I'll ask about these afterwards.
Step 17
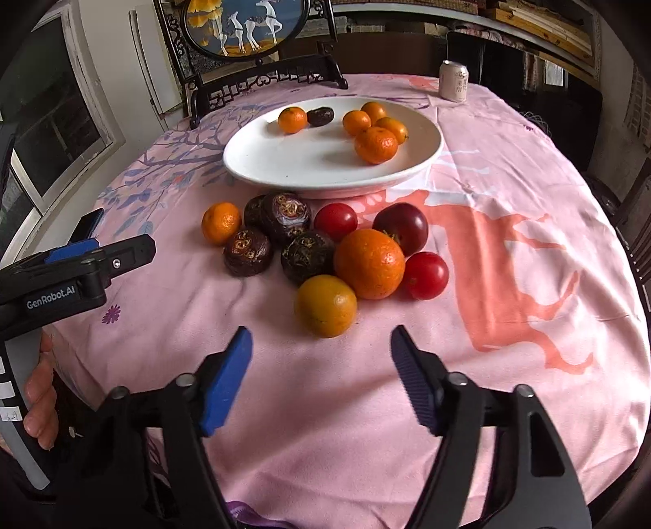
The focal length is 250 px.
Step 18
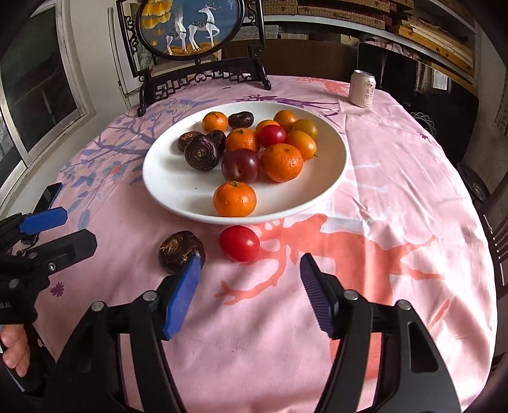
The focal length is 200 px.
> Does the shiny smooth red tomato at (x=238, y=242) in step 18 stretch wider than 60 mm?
No
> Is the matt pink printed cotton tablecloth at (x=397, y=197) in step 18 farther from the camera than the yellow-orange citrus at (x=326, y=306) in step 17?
Yes
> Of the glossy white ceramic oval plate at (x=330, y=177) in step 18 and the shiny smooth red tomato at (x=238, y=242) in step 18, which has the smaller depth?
The shiny smooth red tomato
